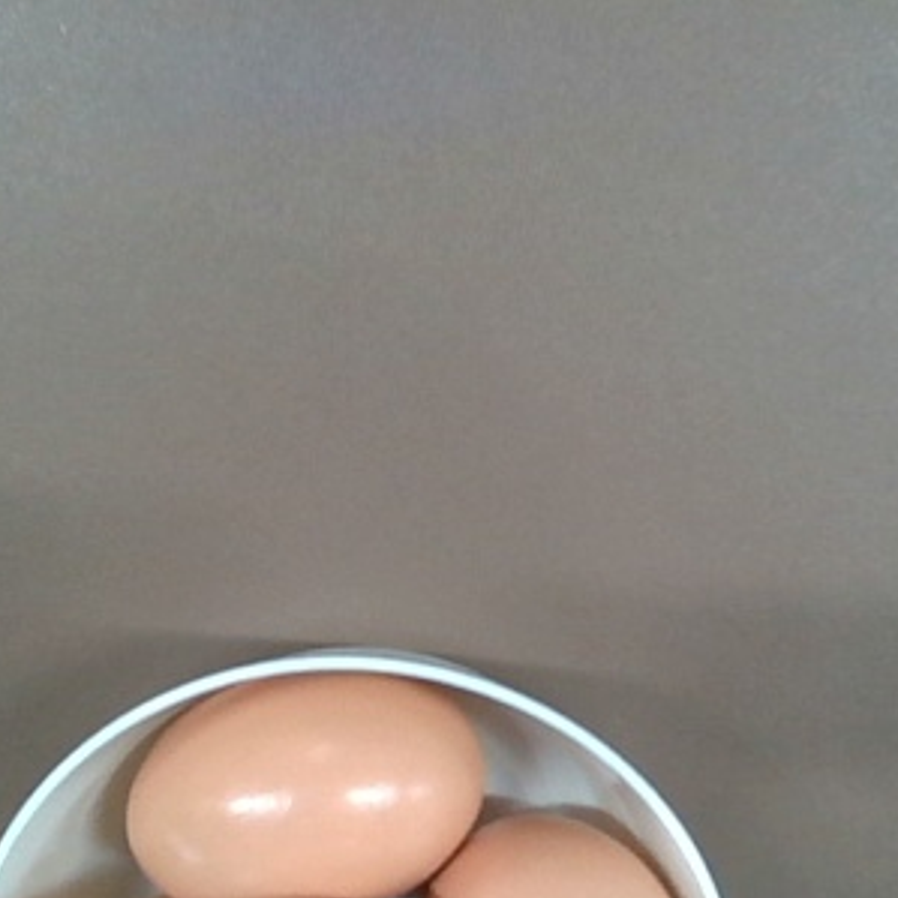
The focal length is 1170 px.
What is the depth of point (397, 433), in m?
0.20
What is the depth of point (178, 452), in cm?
20.3
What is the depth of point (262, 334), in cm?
19.8
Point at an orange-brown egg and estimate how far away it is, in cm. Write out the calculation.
Location: (301, 791)
Endpoints: (129, 822), (482, 767)
Apparent size = √((482 − 129)² + (822 − 767)²) = 357 px
Physical size ≈ 5.8 cm
Distance from the camera = focal length × physical size / apparent size = 1170 × 5.8 / 357 = 19.0 cm
